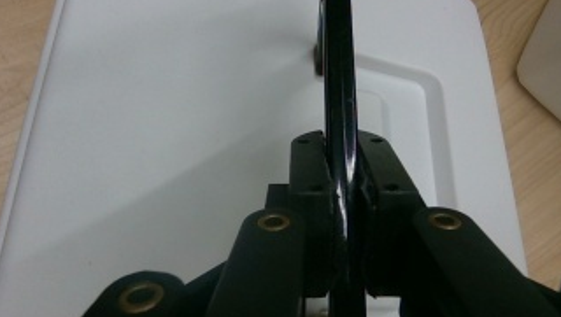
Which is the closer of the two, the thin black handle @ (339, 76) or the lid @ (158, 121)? the thin black handle
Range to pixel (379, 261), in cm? about 8.4 cm
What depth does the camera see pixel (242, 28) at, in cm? about 20.3 cm
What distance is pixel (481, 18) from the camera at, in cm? about 24.5 cm
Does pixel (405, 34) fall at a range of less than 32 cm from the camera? yes
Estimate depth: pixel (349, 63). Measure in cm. about 10.4 cm
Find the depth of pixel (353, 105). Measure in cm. about 10.2 cm
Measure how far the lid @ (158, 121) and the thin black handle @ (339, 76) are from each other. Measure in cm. about 10.7 cm
